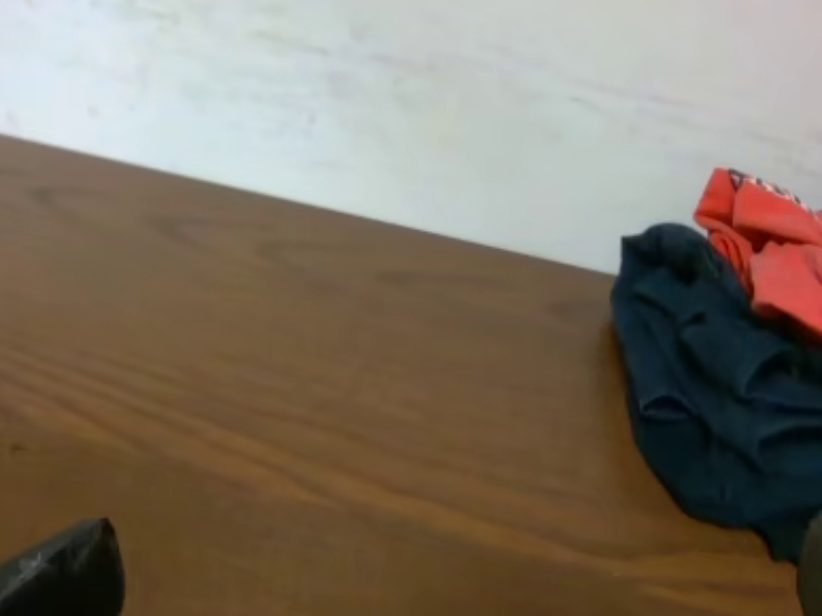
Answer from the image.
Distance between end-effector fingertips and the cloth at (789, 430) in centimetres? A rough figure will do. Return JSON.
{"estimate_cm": 29}
